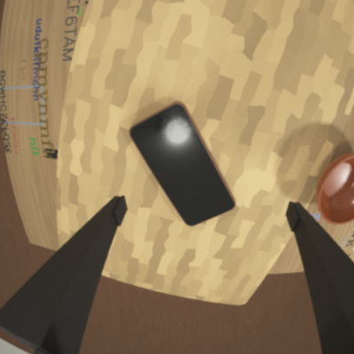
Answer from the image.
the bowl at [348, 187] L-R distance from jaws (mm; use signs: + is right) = 192
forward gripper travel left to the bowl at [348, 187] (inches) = 4.5
